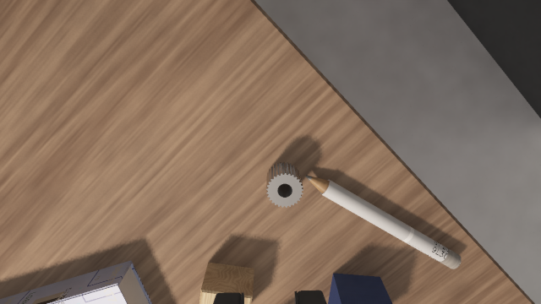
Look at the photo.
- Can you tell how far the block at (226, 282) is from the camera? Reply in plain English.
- Roughly 27 cm from the viewpoint.
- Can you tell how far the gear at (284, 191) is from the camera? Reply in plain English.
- Roughly 26 cm from the viewpoint.
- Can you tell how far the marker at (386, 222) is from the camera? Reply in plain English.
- Roughly 27 cm from the viewpoint.
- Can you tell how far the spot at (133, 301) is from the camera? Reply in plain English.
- Roughly 28 cm from the viewpoint.
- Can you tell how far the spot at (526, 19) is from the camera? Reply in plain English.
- Roughly 68 cm from the viewpoint.
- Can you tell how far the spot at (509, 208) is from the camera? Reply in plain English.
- Roughly 103 cm from the viewpoint.
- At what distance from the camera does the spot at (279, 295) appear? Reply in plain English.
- Somewhere near 30 cm.
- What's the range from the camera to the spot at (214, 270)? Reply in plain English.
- The depth is 28 cm.
